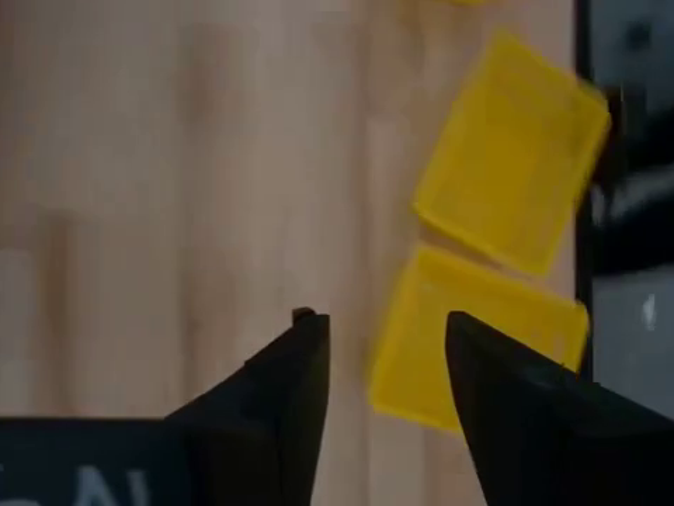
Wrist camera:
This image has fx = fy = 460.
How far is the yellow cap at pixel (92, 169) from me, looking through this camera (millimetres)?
Not in this picture
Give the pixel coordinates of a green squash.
Not in frame
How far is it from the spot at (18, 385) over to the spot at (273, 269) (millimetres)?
186
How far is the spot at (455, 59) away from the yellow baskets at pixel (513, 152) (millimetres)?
99
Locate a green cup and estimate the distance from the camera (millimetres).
Green cup not visible
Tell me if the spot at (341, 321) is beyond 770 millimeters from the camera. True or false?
False
